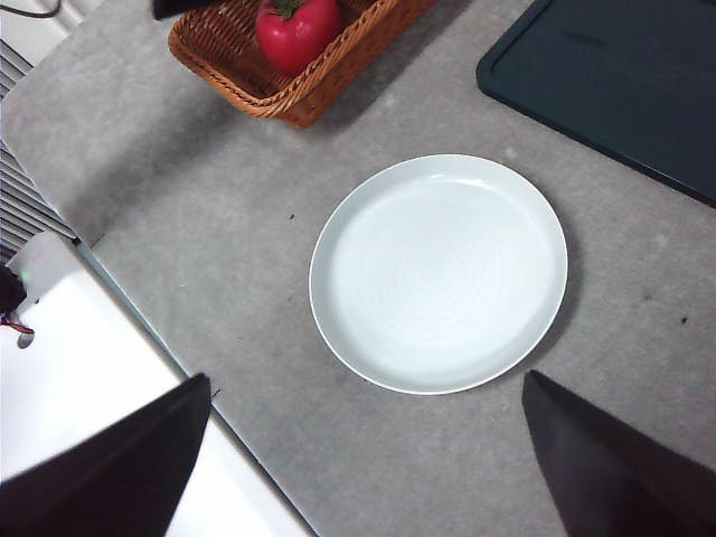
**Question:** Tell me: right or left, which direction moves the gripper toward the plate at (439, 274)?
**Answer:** right

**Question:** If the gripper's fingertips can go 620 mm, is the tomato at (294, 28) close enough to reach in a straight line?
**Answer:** yes

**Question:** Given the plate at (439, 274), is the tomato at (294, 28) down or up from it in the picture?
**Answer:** up

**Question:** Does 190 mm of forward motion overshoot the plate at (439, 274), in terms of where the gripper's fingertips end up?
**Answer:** no

